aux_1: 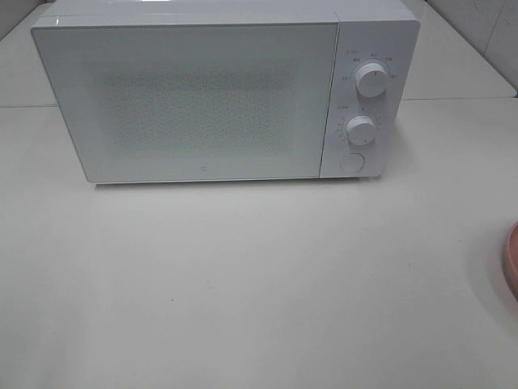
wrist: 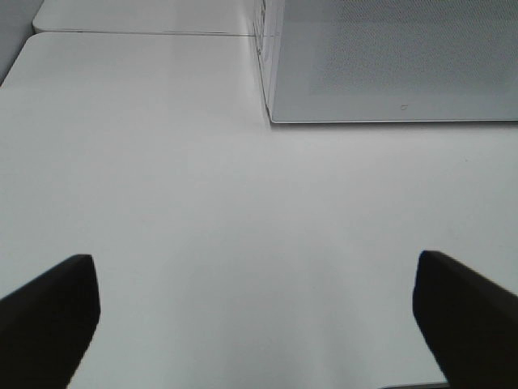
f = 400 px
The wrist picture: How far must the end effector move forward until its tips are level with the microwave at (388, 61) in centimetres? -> 39.1 centimeters
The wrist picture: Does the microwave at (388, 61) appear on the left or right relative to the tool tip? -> right
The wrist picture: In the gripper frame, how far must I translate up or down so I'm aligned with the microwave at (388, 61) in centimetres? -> 3.1 centimeters up
